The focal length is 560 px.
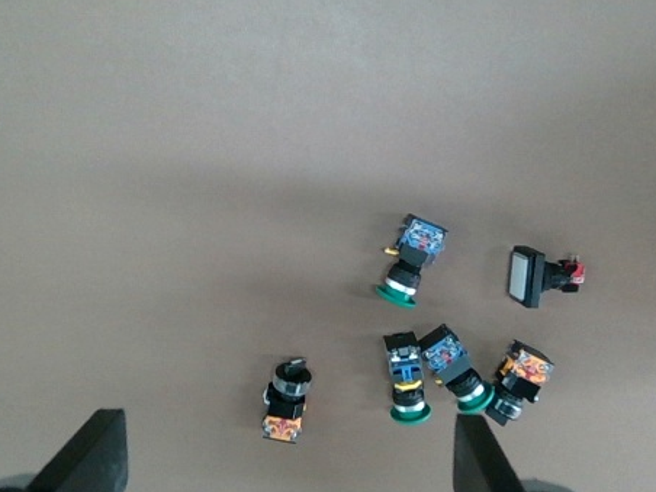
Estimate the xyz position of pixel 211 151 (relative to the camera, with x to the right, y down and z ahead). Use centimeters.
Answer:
(-10.4, -8.4, 49.7)

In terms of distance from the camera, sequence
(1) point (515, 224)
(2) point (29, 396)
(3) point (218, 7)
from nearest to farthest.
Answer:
(3) point (218, 7) → (1) point (515, 224) → (2) point (29, 396)

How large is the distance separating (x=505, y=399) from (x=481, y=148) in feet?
0.776

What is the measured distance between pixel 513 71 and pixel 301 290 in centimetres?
27.4

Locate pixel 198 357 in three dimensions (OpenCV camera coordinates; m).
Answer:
(-0.125, 0.107, 0.547)

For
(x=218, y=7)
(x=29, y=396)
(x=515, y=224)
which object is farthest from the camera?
(x=29, y=396)

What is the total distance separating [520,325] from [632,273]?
116mm

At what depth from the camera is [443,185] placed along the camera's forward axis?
1.664ft

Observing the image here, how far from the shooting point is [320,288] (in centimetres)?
53.1

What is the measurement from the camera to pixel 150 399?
55.8 centimetres

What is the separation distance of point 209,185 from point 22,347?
0.244m

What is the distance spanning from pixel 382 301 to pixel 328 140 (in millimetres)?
159

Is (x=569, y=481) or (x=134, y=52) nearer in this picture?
(x=134, y=52)

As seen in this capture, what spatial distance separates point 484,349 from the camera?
0.547 metres

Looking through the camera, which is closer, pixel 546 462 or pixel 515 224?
pixel 515 224

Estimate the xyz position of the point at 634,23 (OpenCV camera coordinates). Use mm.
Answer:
(267, -193, 474)

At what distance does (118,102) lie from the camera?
19.11 inches

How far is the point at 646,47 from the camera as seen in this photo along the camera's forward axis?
1.570ft

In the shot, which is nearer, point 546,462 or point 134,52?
point 134,52

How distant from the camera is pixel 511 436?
0.573 metres

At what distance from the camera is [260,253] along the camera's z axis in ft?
1.711

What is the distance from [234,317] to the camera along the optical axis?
537 mm

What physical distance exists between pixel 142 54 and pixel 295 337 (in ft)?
0.952
